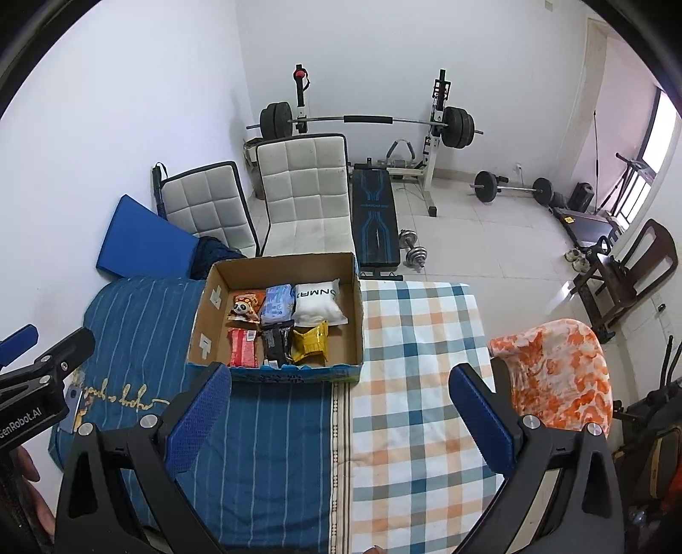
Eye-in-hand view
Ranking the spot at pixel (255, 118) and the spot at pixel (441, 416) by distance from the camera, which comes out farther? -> The spot at pixel (255, 118).
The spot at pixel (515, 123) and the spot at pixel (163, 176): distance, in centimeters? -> Approximately 259.5 cm.
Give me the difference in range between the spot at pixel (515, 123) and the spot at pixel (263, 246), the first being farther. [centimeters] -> Approximately 40.7 cm.
